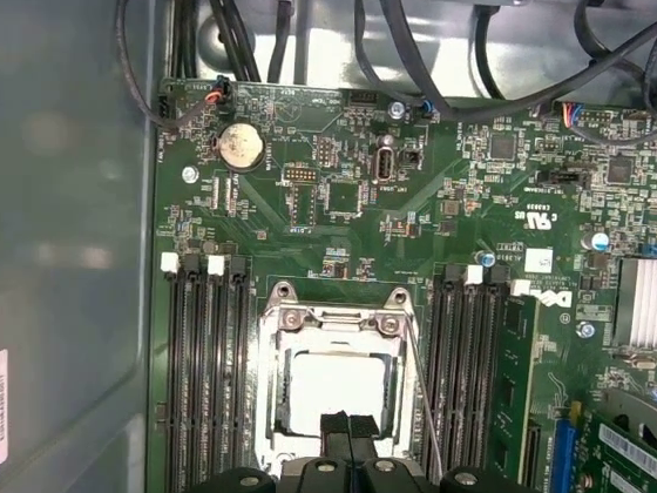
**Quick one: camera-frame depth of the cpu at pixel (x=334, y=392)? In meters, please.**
Along the camera's viewing axis, the cpu at pixel (x=334, y=392) is 0.220 m out.

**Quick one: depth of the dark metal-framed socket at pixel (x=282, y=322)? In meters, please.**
Along the camera's viewing axis, the dark metal-framed socket at pixel (x=282, y=322) is 0.220 m out.

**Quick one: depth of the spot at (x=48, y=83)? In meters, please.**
Along the camera's viewing axis, the spot at (x=48, y=83) is 0.131 m out.

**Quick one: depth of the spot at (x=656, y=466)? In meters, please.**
Along the camera's viewing axis, the spot at (x=656, y=466) is 0.171 m out.

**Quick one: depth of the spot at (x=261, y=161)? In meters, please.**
Along the camera's viewing axis, the spot at (x=261, y=161) is 0.220 m out.

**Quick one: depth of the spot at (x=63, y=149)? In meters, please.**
Along the camera's viewing axis, the spot at (x=63, y=149) is 0.142 m out.

